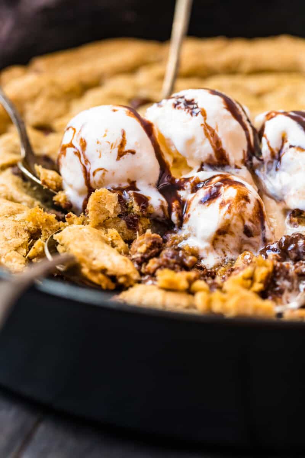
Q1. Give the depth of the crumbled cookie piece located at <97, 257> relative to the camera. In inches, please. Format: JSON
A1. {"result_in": 12.6}

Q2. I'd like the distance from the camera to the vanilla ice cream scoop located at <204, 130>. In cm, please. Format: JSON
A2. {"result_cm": 36.9}

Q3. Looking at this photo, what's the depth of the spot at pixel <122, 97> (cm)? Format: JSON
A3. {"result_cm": 49.3}

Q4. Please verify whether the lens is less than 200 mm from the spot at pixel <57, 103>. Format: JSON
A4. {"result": false}

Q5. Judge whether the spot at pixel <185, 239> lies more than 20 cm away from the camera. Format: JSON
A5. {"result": true}

